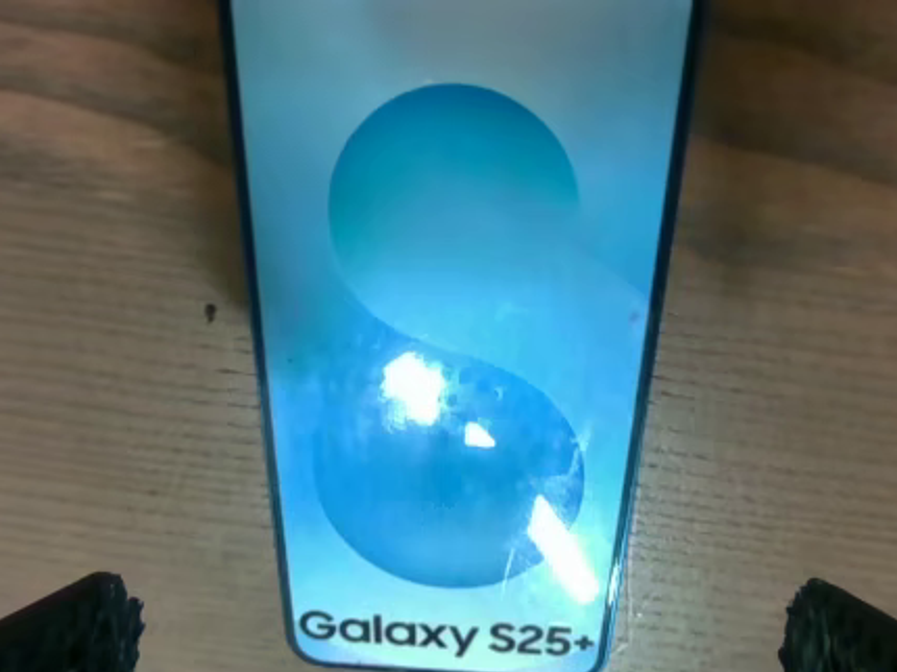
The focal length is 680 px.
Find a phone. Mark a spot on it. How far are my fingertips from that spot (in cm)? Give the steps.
Where the fingertips would meet: at (459, 616), depth ≈ 9.5 cm
Phone: at (457, 128), depth ≈ 10.9 cm
Forward = object depth - fingertip depth = 10.9 - 9.5 = 1.4 cm
Right of the fingertips ≈ 0.0 cm
Down from the fingertips ≈ -7.4 cm
Straight-line distance = √(forward² + right² + down²) = √(1.4² + 0.0² + (-7.4)²) = 7.5 cm
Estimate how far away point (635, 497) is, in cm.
13.9
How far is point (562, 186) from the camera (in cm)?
11.2
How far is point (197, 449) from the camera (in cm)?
14.7
